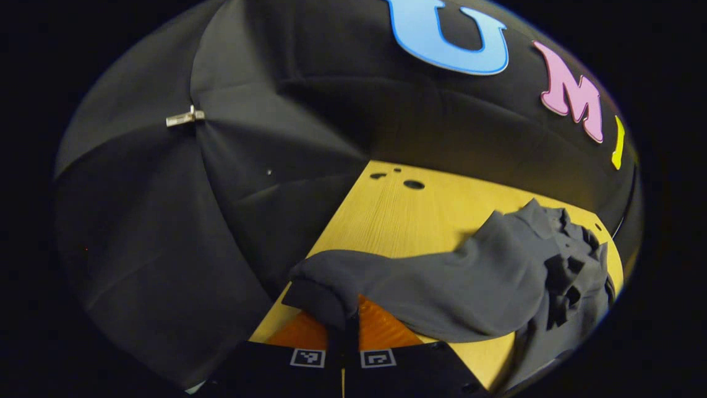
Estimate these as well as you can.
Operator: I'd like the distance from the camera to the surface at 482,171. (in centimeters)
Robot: 49.9 cm.
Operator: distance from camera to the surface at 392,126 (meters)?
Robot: That's 0.487 m.
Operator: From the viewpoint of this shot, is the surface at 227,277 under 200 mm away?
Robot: No.
